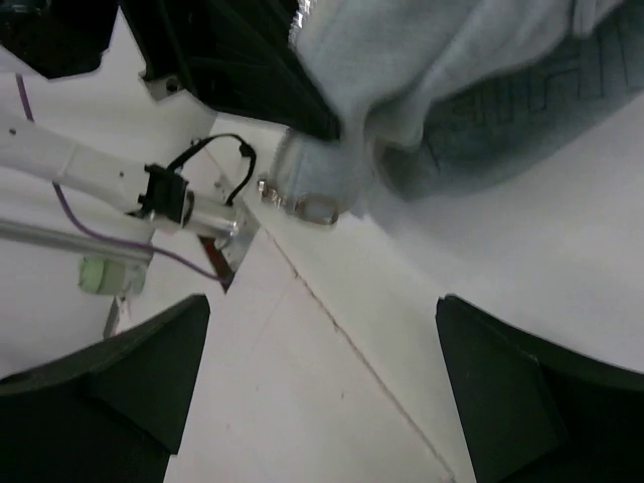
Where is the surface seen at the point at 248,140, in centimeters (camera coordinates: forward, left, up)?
(70.8, 14.6, 19.0)

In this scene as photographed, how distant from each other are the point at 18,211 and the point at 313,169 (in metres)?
0.843

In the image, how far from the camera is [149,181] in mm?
547

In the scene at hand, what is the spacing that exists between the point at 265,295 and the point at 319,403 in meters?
0.177

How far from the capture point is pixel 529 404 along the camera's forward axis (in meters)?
0.082

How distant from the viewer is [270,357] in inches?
19.88

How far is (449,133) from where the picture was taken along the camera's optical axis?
365mm

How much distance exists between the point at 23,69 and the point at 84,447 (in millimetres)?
314

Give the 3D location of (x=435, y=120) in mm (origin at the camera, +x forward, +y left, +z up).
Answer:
(371, -100, 119)

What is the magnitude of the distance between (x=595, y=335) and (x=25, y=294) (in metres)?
1.110

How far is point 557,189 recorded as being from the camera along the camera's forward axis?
0.297 meters

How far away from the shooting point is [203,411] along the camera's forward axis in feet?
1.959

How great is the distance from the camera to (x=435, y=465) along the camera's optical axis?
12.44 inches

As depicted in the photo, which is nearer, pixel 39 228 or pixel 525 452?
pixel 525 452

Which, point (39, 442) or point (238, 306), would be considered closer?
point (39, 442)

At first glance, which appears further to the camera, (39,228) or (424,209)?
(39,228)

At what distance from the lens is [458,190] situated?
36.1 centimetres

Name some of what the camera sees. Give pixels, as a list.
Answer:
- lifted jacket hem (453, 91)
